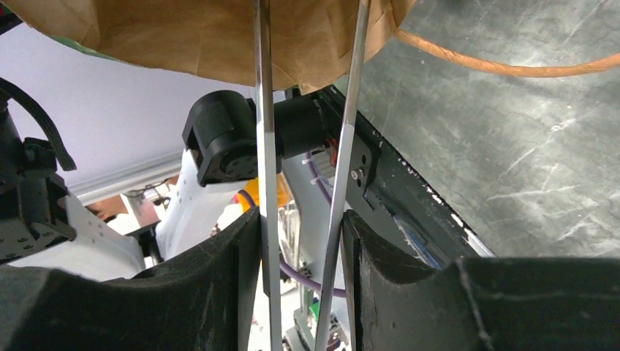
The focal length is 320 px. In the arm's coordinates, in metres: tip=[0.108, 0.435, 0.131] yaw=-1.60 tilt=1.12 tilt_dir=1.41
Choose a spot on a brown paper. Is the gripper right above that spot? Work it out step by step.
Brown paper: pixel (213, 54)
Going straight down, the gripper lands at: (486, 145)
Gap right in the image: about -0.077 m
Gap up in the image: about 0.051 m
Image right, in the arm's axes = (cos(yaw), sin(yaw)) = (cos(-1.60), sin(-1.60)) = (-0.029, -1.000)
Image up, in the arm's axes = (-sin(yaw), cos(yaw)) = (1.000, -0.029)
Move = gap right * image right + gap up * image up = -0.077 * (-0.029, -1.000) + 0.051 * (1.000, -0.029) = (0.053, 0.076) m
New position = tip + move = (0.108, 0.435) + (0.053, 0.076) = (0.161, 0.511) m
Length of the move = sqrt(0.053^2 + 0.076^2) = 0.093 m
Lined up (within 0.02 m)? 0.093 >= 0.02, so no
